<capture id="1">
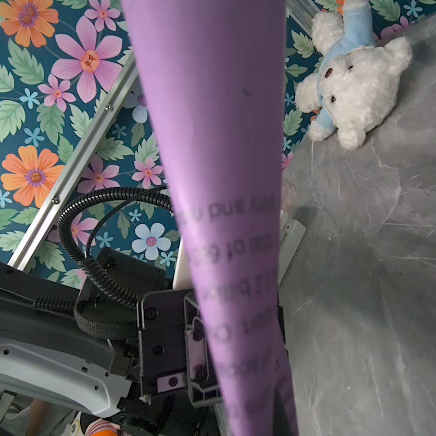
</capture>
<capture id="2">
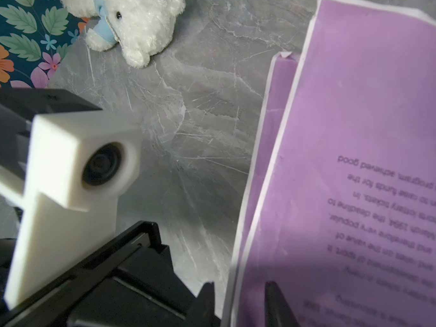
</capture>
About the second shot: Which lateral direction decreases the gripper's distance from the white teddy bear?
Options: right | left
left
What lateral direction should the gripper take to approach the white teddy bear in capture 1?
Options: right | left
right
